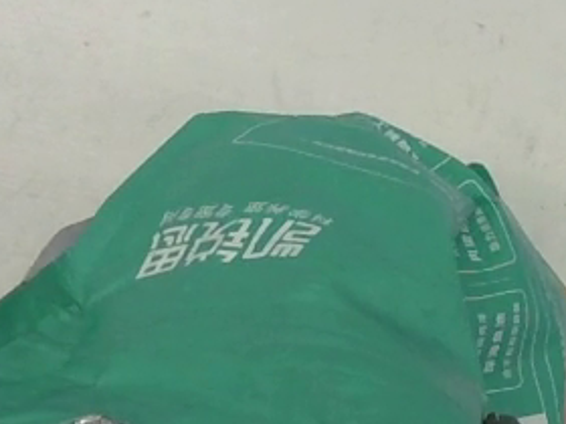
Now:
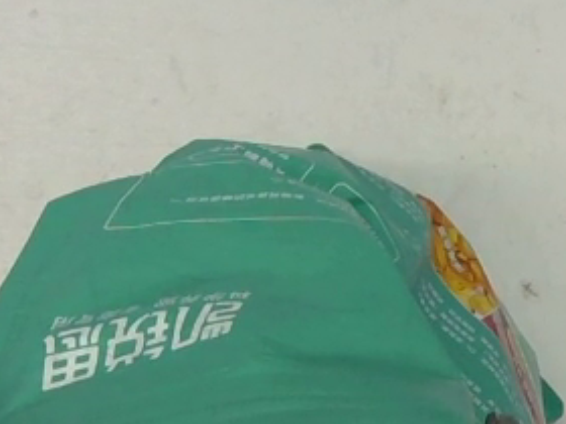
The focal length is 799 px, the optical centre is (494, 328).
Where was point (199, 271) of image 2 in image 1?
moved
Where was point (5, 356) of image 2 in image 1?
moved
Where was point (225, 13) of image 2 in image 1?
[329, 36]
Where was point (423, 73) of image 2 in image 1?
[513, 119]
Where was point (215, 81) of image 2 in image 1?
[312, 102]
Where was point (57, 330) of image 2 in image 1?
moved
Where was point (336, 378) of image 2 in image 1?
moved
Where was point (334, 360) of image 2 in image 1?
moved
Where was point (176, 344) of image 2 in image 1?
moved
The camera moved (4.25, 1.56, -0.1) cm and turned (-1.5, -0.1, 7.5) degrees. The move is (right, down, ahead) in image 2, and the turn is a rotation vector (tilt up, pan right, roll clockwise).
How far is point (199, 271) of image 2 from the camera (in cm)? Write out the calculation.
Match in image 1: it moved, so can't triangulate
Estimated depth ≈ 15.6 cm
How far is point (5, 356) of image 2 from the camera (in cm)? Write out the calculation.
Match in image 1: it moved, so can't triangulate
Estimated depth ≈ 15.0 cm
